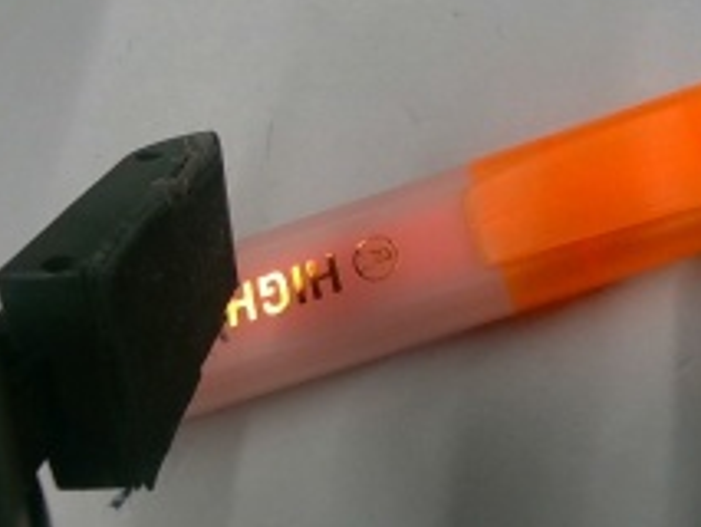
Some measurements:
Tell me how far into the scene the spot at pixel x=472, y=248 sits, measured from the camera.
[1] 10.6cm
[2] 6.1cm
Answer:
1
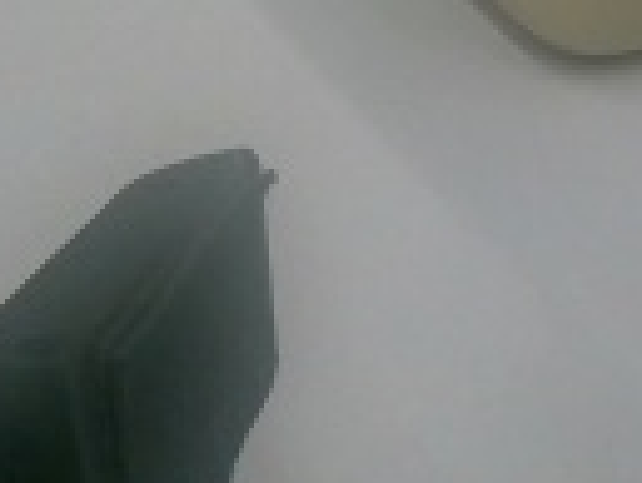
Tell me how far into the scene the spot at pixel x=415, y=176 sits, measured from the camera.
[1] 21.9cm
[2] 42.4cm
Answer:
1
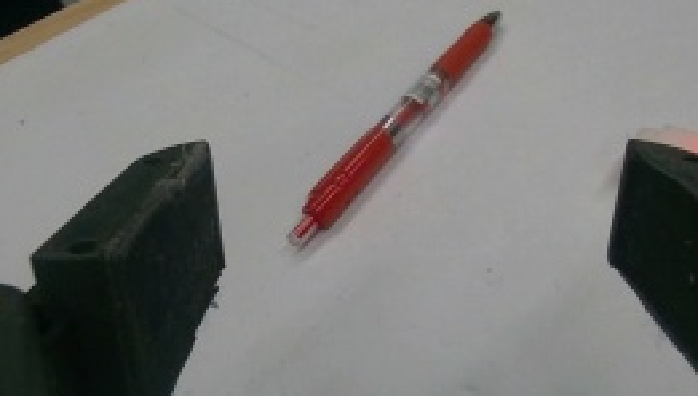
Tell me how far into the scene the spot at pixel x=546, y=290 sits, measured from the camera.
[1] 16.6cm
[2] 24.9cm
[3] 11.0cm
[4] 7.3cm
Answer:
1
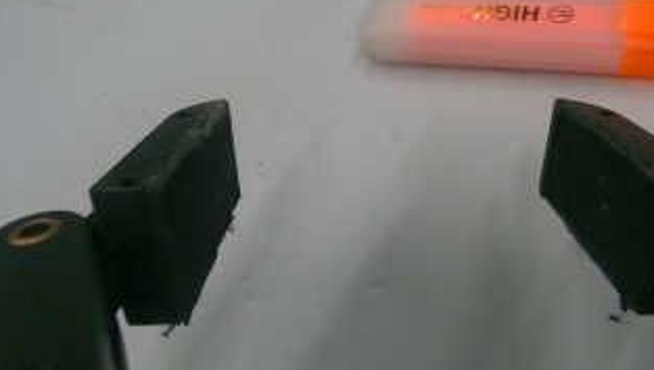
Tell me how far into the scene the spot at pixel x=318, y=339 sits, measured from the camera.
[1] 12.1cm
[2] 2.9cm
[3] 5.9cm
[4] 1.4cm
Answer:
1
